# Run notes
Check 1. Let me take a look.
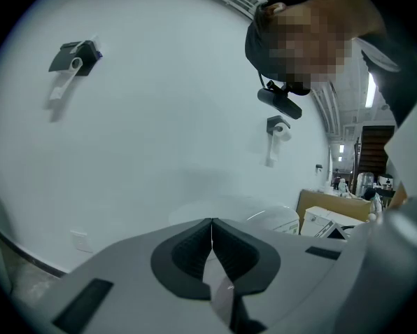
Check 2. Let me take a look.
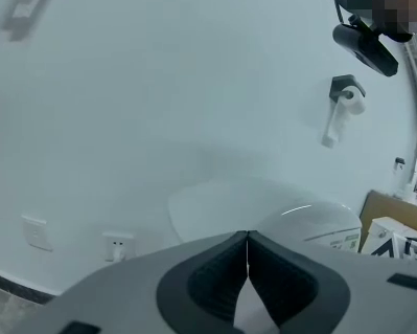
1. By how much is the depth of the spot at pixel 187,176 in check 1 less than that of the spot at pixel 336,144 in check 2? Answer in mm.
169
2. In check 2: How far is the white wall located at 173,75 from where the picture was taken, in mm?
347
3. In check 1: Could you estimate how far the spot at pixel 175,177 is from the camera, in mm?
382
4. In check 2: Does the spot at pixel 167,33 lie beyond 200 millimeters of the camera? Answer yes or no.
Yes.
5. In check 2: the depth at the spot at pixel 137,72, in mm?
325
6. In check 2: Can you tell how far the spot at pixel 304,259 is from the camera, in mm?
64
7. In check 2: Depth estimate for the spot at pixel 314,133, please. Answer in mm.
514
